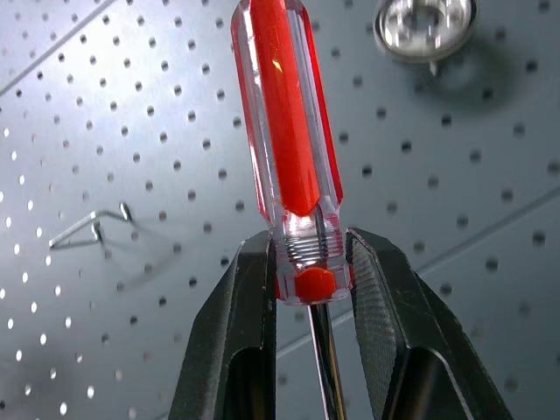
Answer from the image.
So how far away from us is point [414, 43] in this picture?
Roughly 183 mm.
So how far away from us is point [317, 277] in this picture?
Roughly 96 mm.
So how far away from us is the bare metal hook at [95, 229] in this picture?
Roughly 255 mm.
So how far away from us is point [449, 269] in this picture?
Roughly 189 mm.
So how far away from us is point [315, 290] in this picture?
Roughly 96 mm.
So how far away from us is point [464, 98] in this picture?
Roughly 197 mm.
Estimate how far from the lens point [78, 382] is.
Roughly 245 mm.
